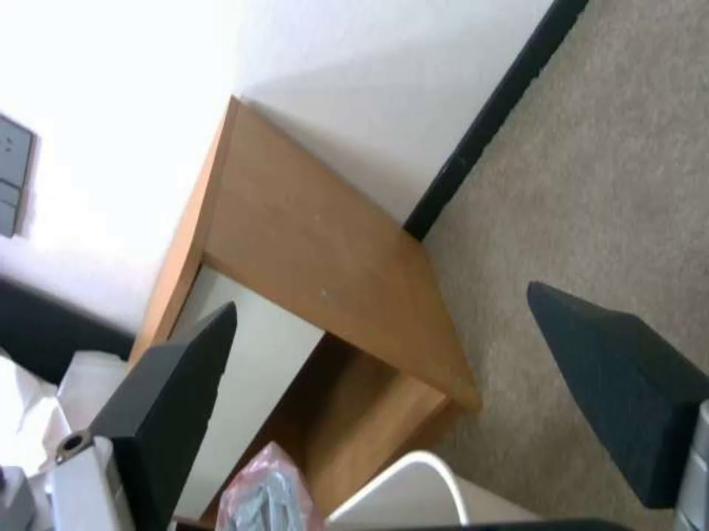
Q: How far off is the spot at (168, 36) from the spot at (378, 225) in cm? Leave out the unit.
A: 41.3
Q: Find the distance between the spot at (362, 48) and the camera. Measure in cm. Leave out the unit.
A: 60.3
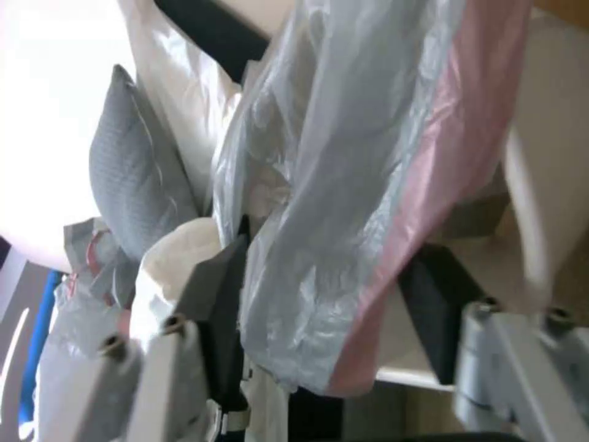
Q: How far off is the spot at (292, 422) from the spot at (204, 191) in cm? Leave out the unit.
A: 45.4
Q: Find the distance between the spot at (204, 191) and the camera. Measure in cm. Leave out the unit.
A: 75.4
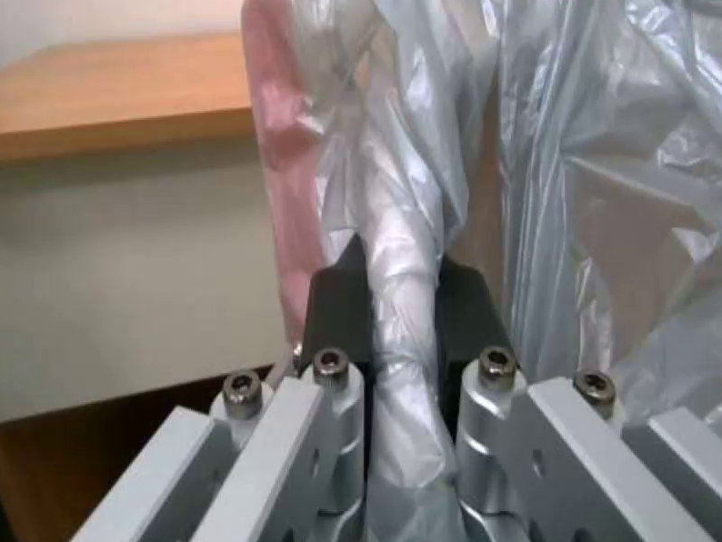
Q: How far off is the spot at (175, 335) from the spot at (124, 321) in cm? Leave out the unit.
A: 3.6
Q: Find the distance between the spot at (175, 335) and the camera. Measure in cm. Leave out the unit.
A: 32.3
